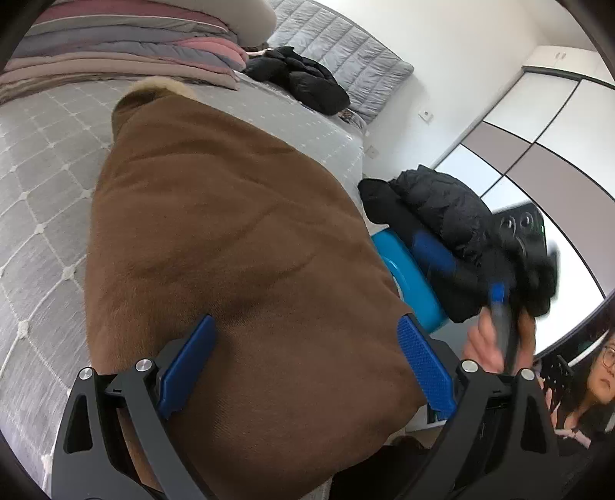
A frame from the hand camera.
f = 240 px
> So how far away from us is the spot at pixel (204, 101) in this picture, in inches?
18.4
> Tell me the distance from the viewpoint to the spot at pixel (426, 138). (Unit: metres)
1.566
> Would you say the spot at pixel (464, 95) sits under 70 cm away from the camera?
No.
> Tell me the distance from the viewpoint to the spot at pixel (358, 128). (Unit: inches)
52.2
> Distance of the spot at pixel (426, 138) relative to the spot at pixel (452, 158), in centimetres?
27.0
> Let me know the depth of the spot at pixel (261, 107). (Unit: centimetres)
63.7
